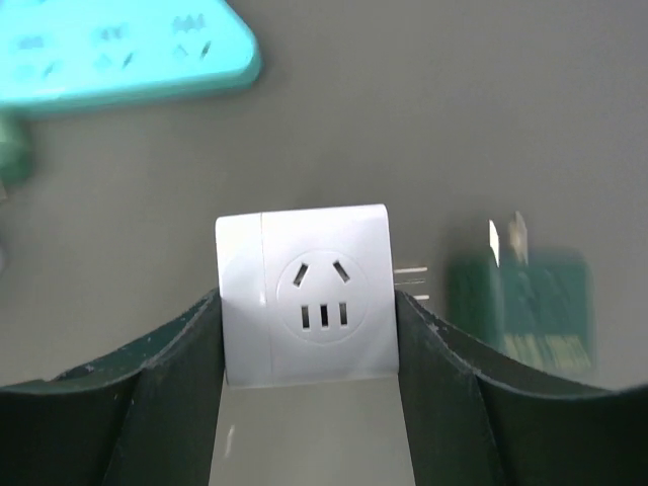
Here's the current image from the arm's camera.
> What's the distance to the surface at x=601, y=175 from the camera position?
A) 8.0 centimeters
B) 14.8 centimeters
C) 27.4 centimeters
C) 27.4 centimeters
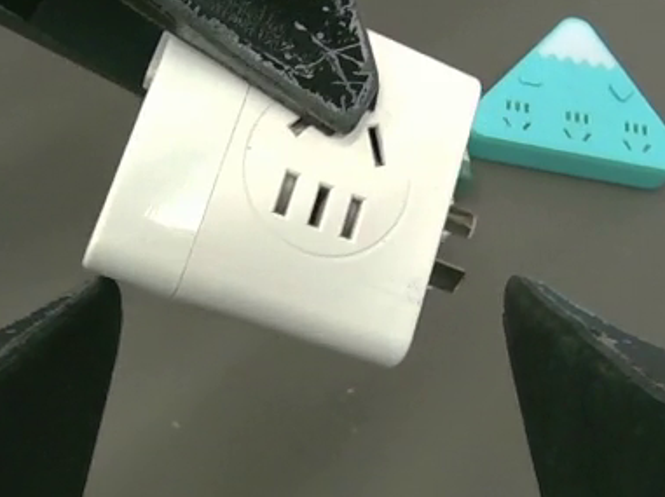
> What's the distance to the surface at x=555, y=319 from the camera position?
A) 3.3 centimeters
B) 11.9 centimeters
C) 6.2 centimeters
B) 11.9 centimeters
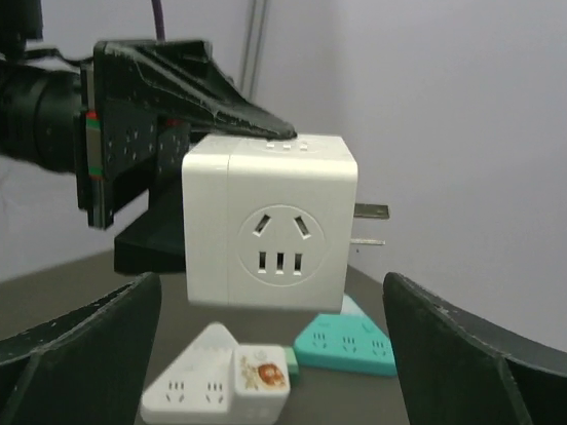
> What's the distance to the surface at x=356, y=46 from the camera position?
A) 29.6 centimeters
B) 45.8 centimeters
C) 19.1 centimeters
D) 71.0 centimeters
D) 71.0 centimeters
